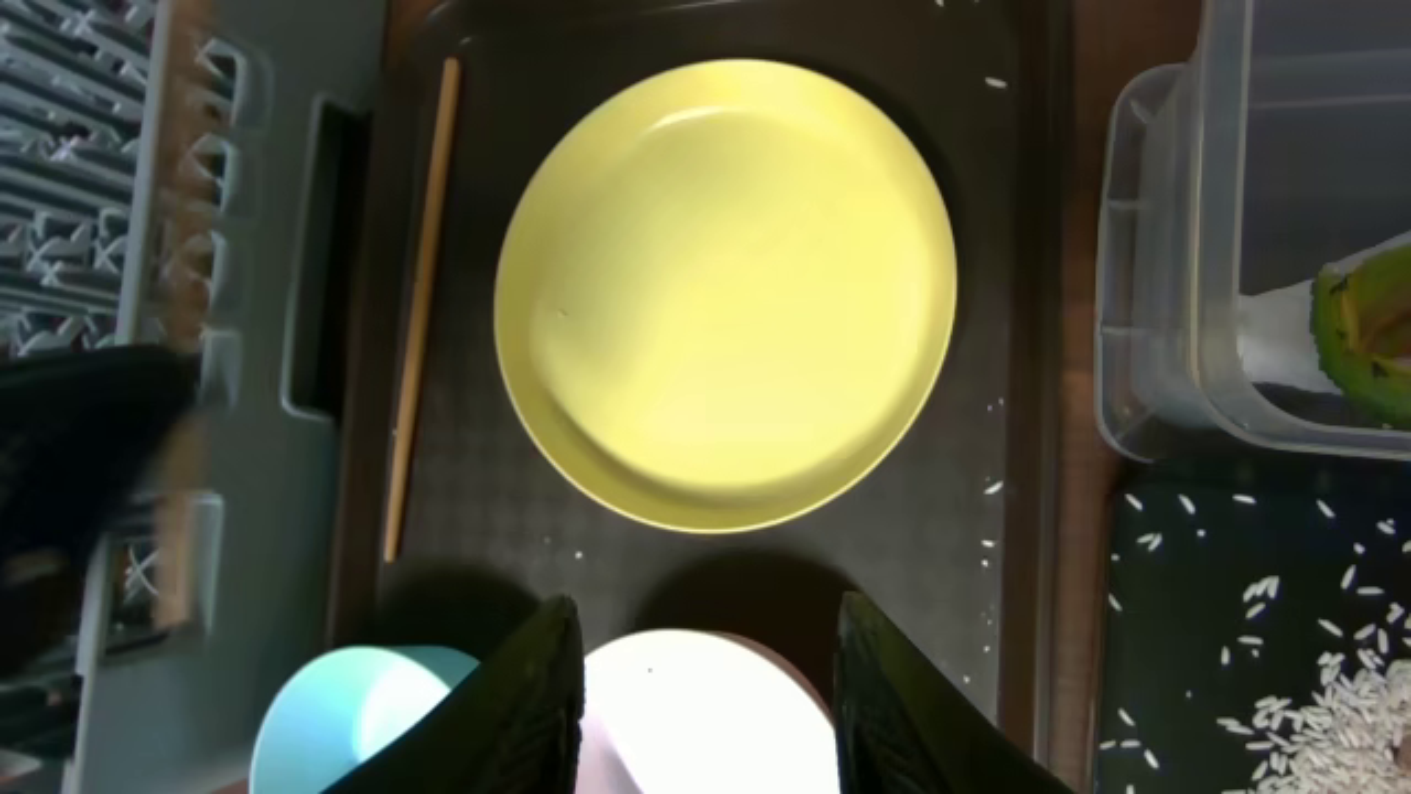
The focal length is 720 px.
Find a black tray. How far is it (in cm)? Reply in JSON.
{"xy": [501, 521], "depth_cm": 31.6}
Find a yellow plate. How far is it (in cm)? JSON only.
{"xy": [728, 285], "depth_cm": 29.3}
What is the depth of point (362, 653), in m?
0.282
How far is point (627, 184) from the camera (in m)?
0.308
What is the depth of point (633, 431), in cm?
30.0
